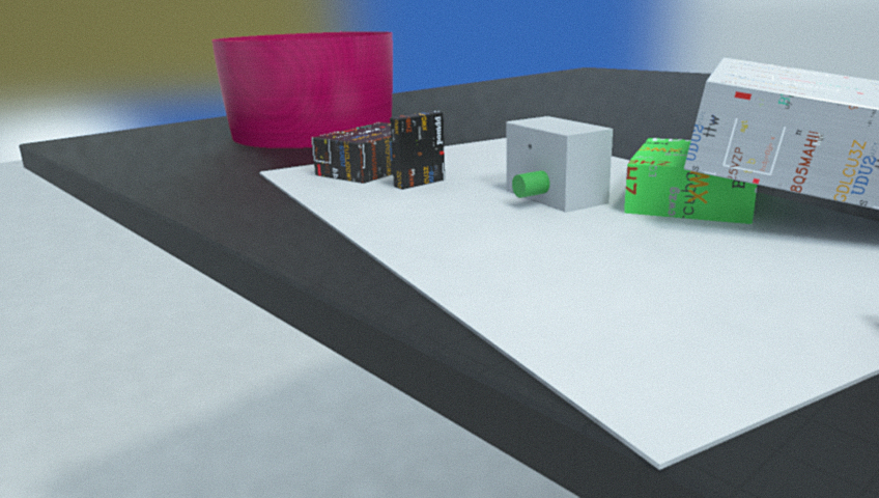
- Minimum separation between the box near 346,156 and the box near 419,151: 1.1 inches
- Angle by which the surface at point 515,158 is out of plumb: 0 deg
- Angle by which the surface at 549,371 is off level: 0 deg
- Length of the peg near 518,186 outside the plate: 0.7 inches
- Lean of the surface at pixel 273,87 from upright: 4 deg
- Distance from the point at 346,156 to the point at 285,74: 6.7 inches
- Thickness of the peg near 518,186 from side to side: 0.6 inches
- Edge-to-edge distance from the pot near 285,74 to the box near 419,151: 7.2 inches
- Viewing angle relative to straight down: 71 deg
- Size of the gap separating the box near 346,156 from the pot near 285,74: 3.4 inches
